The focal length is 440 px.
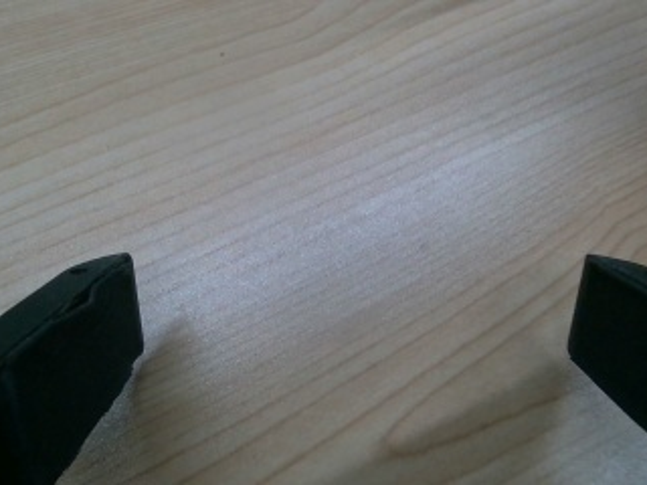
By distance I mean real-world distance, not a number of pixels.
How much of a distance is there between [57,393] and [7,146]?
96 mm

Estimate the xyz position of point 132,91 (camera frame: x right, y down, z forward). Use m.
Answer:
(-0.059, -0.047, 0.134)

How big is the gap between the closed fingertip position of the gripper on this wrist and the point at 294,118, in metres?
0.05

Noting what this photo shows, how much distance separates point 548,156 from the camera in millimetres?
127

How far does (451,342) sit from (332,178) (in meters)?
0.05

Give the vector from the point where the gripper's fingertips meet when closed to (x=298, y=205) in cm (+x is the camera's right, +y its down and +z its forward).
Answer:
(-1.3, -1.8, 0.4)

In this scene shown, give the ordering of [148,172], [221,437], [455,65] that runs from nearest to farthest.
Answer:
[221,437], [148,172], [455,65]

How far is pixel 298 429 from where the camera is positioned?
94 millimetres

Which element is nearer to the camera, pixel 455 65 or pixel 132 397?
pixel 132 397

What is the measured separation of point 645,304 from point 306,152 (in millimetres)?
86

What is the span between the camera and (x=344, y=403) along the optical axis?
0.316ft

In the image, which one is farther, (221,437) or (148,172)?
(148,172)

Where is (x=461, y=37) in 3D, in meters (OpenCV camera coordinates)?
(0.046, -0.069, 0.148)

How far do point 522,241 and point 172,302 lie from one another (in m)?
0.09

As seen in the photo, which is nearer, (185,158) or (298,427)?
(298,427)

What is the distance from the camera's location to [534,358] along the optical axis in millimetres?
102

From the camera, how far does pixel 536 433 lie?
95 mm

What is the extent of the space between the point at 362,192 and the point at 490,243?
36mm

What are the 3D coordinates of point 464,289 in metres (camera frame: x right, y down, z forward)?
(0.034, 0.012, 0.109)

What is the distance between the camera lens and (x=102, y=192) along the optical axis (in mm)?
118

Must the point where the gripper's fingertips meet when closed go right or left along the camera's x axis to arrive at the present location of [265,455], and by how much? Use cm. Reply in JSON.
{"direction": "left", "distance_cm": 1.8}

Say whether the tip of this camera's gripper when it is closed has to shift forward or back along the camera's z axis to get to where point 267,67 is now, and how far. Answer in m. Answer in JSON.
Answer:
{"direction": "forward", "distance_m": 0.026}

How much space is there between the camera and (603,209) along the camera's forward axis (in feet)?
0.39

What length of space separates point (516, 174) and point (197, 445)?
0.11 meters

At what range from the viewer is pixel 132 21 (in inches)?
5.81

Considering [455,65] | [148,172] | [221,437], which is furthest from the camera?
[455,65]

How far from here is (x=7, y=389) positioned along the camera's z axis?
0.05 meters
